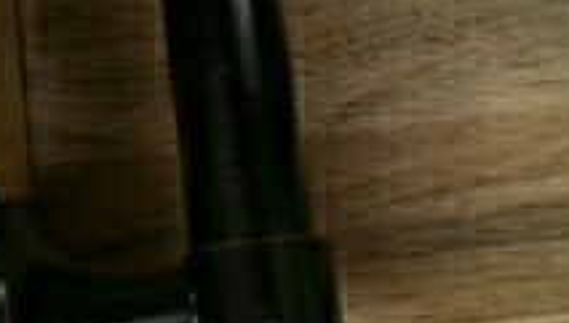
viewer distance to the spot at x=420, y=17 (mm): 222
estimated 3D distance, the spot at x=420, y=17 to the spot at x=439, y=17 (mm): 5
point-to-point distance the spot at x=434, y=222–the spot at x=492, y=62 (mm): 45
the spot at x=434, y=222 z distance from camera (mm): 213
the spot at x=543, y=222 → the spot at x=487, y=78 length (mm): 39
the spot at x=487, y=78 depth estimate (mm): 220
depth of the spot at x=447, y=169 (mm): 215
